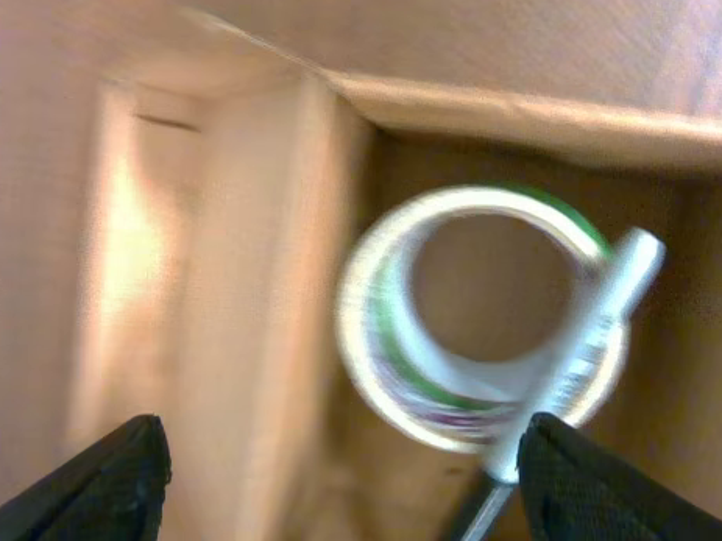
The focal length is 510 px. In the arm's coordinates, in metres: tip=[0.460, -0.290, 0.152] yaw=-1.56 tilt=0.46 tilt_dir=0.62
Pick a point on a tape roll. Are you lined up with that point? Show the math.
Tape roll: pixel (442, 395)
Going straight down, the gripper lands at: (438, 307)
Error right in the picture ~ 0.008 m
Error up in the picture ~ -0.023 m
Picture right, in the arm's axes = (cos(yaw), sin(yaw)) = (cos(-1.56), sin(-1.56)) = (0.011, -1.000)
Picture up, in the arm's axes = (-sin(yaw), cos(yaw)) = (1.000, 0.011)
Move = error right * picture right + error up * picture up = 0.008 * (0.011, -1.000) + (-0.023) * (1.000, 0.011) = (-0.023, -0.008) m
Goal = tip + move = (0.460, -0.290) + (-0.023, -0.008) = (0.437, -0.298) m
Length of the move = sqrt((-0.023)**2 + (-0.008)**2) = 0.024 m
Lined up (within 0.02 m)? 0.024 >= 0.02, so no
